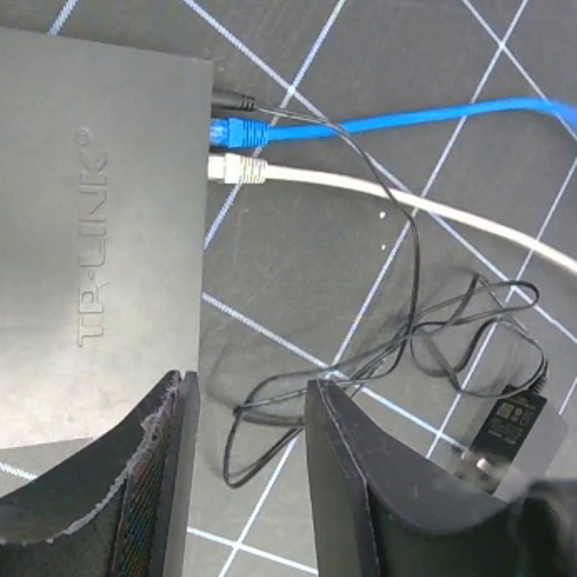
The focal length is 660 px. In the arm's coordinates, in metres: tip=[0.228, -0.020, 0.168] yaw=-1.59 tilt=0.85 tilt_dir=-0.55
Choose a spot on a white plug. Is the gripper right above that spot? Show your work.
White plug: pixel (240, 170)
Where the gripper would land: (84, 304)
Gap right in the picture ≈ 0.075 m
Gap up in the picture ≈ 0.054 m
Picture right, in the arm's axes = (cos(yaw), sin(yaw)) = (cos(-1.59), sin(-1.59)) = (-0.019, -1.000)
Picture up, in the arm's axes = (-sin(yaw), cos(yaw)) = (1.000, -0.019)
Move = gap right * picture right + gap up * picture up = 0.075 * (-0.019, -1.000) + 0.054 * (1.000, -0.019) = (0.053, -0.076) m
New position = tip + move = (0.228, -0.020) + (0.053, -0.076) = (0.281, -0.096) m
Length of the move = sqrt(0.053^2 + (-0.076)^2) = 0.093 m
Lined up (within 0.02 m)? 0.093 >= 0.02, so no
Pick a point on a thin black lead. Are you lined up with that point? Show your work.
Thin black lead: pixel (242, 104)
Where the gripper would land: (84, 304)
Gap right in the picture ≈ 0.076 m
Gap up in the picture ≈ 0.083 m
Picture right, in the arm's axes = (cos(yaw), sin(yaw)) = (cos(-1.59), sin(-1.59)) = (-0.019, -1.000)
Picture up, in the arm's axes = (-sin(yaw), cos(yaw)) = (1.000, -0.019)
Move = gap right * picture right + gap up * picture up = 0.076 * (-0.019, -1.000) + 0.083 * (1.000, -0.019) = (0.082, -0.078) m
New position = tip + move = (0.228, -0.020) + (0.082, -0.078) = (0.310, -0.098) m
Length of the move = sqrt(0.082^2 + (-0.078)^2) = 0.113 m
Lined up (within 0.02 m)? 0.113 >= 0.02, so no
